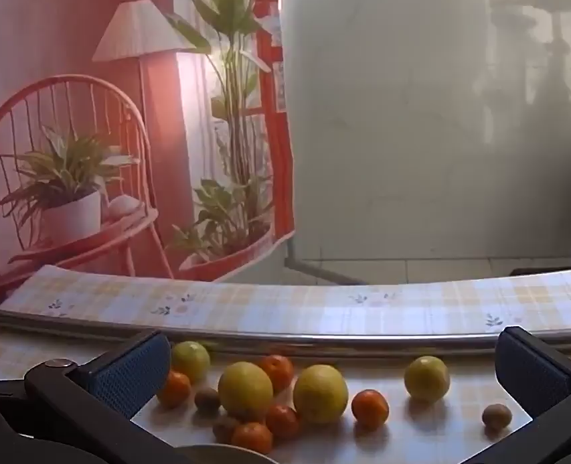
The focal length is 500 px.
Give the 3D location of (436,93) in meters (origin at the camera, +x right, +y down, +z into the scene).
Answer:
(0.467, -0.433, 1.467)

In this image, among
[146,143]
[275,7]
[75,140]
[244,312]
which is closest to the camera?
[244,312]

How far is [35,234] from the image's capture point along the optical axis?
90.8 cm

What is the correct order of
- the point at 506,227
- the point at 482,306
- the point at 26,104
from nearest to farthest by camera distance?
the point at 482,306 → the point at 26,104 → the point at 506,227

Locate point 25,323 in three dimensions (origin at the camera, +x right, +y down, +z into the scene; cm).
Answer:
(-37.3, 13.1, 63.8)

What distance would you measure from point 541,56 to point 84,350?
1481 mm

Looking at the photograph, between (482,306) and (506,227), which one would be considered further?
(506,227)

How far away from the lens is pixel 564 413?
0.067m

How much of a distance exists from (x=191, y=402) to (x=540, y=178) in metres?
1.427

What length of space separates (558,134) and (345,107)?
0.716 metres

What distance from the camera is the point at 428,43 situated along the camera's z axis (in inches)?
55.42

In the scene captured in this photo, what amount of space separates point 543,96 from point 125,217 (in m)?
1.285

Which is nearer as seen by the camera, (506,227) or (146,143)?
(146,143)

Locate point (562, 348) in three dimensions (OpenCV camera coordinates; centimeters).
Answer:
(31.4, 13.7, 50.0)

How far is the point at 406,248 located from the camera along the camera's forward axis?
169.2 centimetres

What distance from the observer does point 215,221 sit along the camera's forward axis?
4.257 ft

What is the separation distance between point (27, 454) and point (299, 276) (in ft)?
5.141

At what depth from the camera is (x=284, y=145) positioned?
143.8 cm

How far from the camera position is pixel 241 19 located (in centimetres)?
120.2

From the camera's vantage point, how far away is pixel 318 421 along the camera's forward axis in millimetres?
457

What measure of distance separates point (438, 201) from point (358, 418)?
4.143 ft

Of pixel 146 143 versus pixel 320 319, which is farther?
pixel 146 143

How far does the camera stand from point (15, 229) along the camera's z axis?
873mm
